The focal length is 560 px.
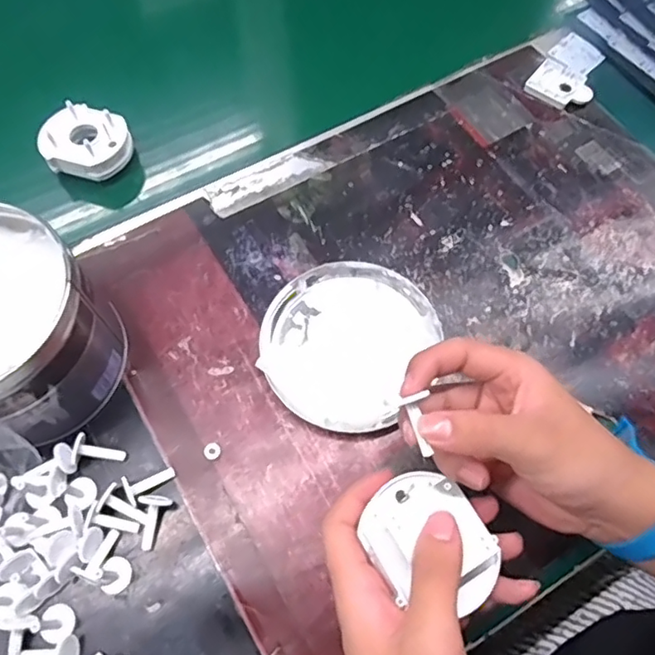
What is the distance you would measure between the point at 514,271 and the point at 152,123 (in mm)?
778

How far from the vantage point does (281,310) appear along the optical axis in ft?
1.39

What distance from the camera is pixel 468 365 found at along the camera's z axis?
12.16 inches

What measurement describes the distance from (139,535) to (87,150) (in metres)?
0.30

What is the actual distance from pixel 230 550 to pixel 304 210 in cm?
26.5

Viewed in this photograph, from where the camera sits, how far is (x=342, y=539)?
29.2cm

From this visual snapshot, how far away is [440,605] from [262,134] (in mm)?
989

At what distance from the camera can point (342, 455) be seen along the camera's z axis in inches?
15.01

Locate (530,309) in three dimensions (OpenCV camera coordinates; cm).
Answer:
(15.3, -1.3, 42.6)

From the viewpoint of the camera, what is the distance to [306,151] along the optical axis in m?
0.49

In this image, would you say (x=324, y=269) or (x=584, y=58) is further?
(x=584, y=58)

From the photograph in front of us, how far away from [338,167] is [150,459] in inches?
11.09

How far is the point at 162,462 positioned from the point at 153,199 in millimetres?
750

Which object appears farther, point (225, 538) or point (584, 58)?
point (584, 58)

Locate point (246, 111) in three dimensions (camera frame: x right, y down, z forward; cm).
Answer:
(-15.2, -40.5, 105.5)

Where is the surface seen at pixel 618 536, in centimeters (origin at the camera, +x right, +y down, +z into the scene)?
(15.0, 10.8, 29.1)

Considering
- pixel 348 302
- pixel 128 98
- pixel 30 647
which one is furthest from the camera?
pixel 128 98

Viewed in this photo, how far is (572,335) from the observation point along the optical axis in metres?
0.42

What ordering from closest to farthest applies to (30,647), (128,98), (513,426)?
(513,426), (30,647), (128,98)

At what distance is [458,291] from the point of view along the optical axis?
0.43 meters

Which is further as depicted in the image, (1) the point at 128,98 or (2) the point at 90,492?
(1) the point at 128,98

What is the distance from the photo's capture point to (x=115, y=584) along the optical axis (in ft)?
1.13

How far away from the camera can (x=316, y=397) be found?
390 mm
